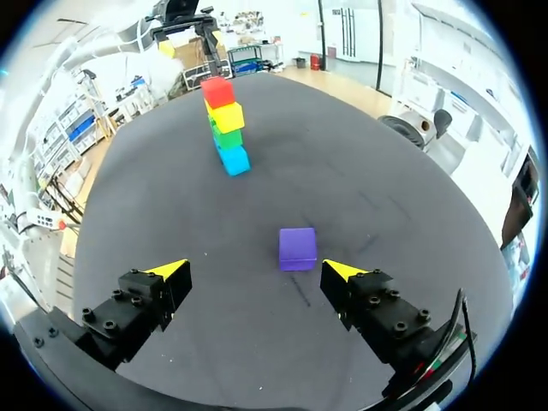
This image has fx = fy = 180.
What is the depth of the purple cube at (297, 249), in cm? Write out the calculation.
Actual size ≈ 2.9 cm
Opposite edges: (279, 249), (316, 249)
Apparent size = 316 - 279 = 37 px
Depth = focal length · actual size / apparent size = 180 · 2.9 / 37 = 14.1 cm
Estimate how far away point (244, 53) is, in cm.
307.5
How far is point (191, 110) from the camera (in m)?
0.446
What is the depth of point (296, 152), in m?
0.263
